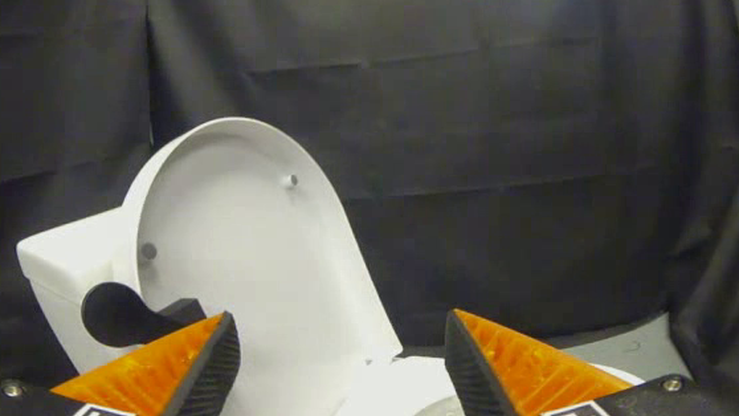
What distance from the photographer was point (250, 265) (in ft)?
1.445

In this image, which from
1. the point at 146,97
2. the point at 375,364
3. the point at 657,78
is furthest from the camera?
the point at 146,97

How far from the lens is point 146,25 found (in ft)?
3.710

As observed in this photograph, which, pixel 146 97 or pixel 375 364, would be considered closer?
pixel 375 364

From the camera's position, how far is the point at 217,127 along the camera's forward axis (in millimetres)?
396

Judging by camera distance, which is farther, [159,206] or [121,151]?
[121,151]

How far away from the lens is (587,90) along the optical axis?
1050mm

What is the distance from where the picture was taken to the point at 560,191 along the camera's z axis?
111.3 cm

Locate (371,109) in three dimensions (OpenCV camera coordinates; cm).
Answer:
(0.6, -30.7, 115.8)

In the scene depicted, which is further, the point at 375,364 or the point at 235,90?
the point at 235,90

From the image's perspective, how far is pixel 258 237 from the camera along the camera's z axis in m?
0.462

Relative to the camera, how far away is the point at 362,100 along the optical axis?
3.801 feet

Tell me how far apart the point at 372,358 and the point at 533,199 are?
0.738 meters

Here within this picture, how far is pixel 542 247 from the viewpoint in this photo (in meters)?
1.152

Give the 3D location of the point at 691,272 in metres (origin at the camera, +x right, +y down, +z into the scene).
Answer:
(0.999, 0.282, 1.074)

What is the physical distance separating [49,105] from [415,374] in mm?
1088

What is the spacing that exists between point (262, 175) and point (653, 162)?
1.105 metres

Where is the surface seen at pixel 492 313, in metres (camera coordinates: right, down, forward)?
(0.356, 0.364, 1.213)

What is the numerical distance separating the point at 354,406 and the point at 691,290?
3.729 ft

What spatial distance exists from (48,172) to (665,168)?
1686 mm

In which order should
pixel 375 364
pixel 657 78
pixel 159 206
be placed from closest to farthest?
pixel 159 206, pixel 375 364, pixel 657 78

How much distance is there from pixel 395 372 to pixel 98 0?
1.317 m

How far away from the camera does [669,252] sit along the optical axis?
43.94 inches
